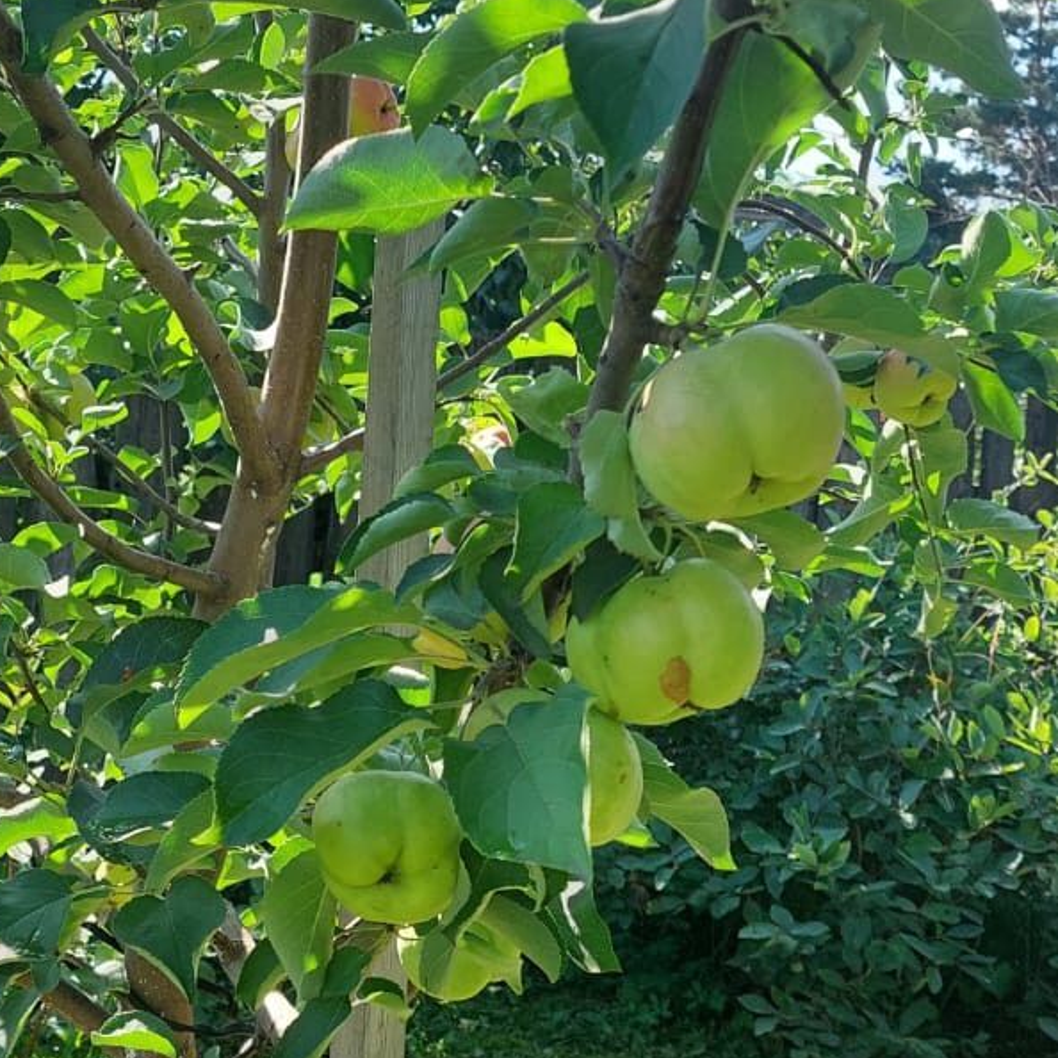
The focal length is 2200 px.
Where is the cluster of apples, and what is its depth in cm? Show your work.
Pixel: (611, 651)
Edges: (403, 960), (820, 351)
Apparent span = √((820 - 403)² + (960 - 351)²) = 738 px
Physical span ≈ 25.7 cm
Distance = focal length · physical span / apparent span = 2200 · 25.7 / 738 = 76.6 cm
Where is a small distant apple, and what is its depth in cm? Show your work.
Pixel: (360, 113)
Edges: (287, 152), (396, 93)
Apparent span = √((396 - 287)² + (152 - 93)²) = 124 px
Physical span ≈ 7.7 cm
Distance = focal length · physical span / apparent span = 2200 · 7.7 / 124 = 136.6 cm
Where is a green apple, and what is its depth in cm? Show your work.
Pixel: (740, 424)
Edges: (640, 476), (838, 374)
Apparent span = √((838 - 640)² + (476 - 374)²) = 223 px
Physical span ≈ 7.5 cm
Distance = focal length · physical span / apparent span = 2200 · 7.5 / 223 = 74.0 cm
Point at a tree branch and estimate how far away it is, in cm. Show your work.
Pixel: (291, 341)
Edges: (243, 597), (339, 20)
Apparent span = √((339 - 243)² + (597 - 20)²) = 585 px
Physical span ≈ 34.4 cm
Distance = focal length · physical span / apparent span = 2200 · 34.4 / 585 = 129.4 cm
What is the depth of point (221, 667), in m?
0.791
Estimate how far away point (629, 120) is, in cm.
66.1
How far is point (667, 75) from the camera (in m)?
0.661
